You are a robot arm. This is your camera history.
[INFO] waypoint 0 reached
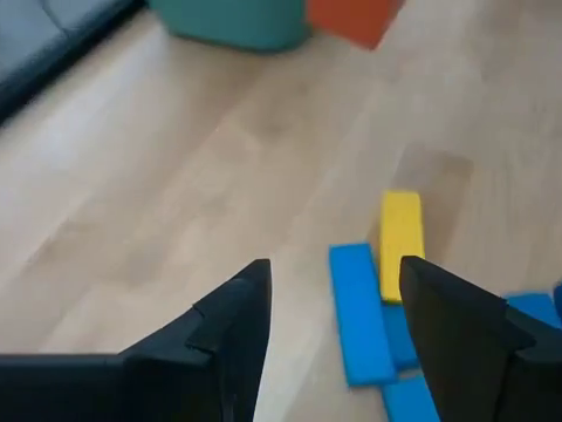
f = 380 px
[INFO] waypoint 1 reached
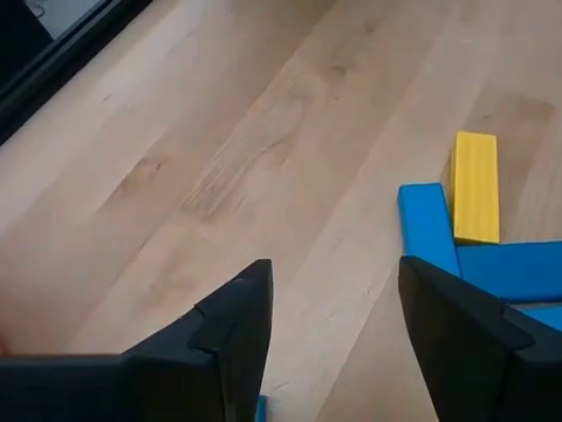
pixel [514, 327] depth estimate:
2.5 inches
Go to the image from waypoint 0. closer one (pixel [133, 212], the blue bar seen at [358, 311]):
the blue bar seen at [358, 311]
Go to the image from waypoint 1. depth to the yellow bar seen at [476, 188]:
8.4 inches
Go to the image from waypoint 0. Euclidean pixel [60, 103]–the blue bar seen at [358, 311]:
11.6 inches
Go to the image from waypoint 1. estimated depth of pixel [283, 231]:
9.2 inches
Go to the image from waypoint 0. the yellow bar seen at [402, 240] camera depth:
8.7 inches
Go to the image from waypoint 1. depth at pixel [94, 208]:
10.2 inches
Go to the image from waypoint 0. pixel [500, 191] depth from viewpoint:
9.8 inches
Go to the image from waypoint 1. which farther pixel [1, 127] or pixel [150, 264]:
pixel [1, 127]
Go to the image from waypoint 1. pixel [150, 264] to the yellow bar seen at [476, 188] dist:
7.8 inches
